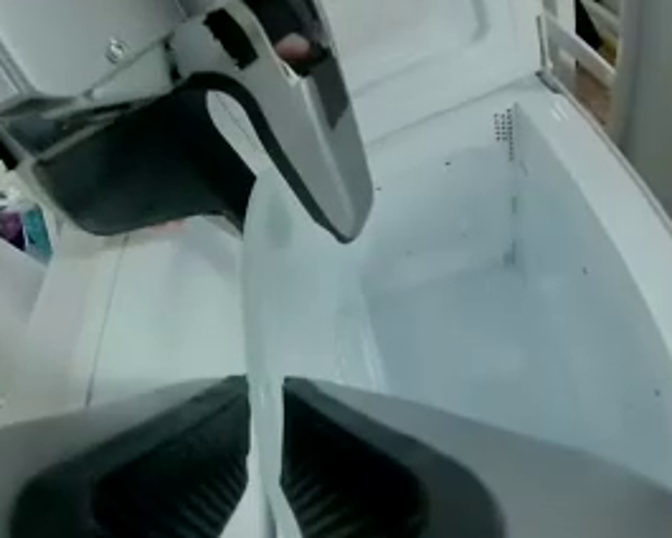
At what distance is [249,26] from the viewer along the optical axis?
3.88 inches

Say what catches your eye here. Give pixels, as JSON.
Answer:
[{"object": "microwave", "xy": [637, 303]}]

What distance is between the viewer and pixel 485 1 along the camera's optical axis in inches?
7.74

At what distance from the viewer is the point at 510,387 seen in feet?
1.31

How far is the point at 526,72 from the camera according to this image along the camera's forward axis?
0.777ft

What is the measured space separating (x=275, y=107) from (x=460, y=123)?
0.20 metres

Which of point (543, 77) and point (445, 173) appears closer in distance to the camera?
point (543, 77)

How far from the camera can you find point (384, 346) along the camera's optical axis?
0.47 m

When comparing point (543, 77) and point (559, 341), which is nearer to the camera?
point (543, 77)

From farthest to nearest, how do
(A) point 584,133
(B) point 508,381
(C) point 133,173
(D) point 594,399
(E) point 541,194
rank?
(B) point 508,381 > (D) point 594,399 > (E) point 541,194 > (A) point 584,133 > (C) point 133,173

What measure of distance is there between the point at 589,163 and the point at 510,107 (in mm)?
73

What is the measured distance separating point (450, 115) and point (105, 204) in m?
0.24

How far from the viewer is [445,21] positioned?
0.689ft

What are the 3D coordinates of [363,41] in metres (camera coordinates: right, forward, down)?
(0.023, 0.220, -0.143)

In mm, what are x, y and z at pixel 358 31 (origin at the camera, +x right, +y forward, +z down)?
(19, 214, -148)

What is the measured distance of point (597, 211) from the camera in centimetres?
20.2

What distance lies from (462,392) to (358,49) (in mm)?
357

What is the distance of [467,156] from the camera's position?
0.986 ft
